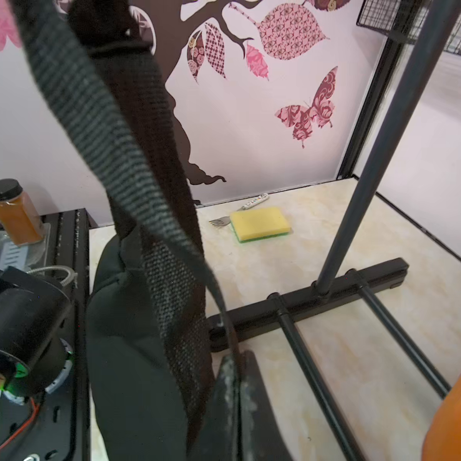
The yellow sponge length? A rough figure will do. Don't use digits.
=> twelve centimetres
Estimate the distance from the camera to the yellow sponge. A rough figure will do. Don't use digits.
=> fifty-five centimetres
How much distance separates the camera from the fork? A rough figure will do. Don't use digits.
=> fifty-seven centimetres
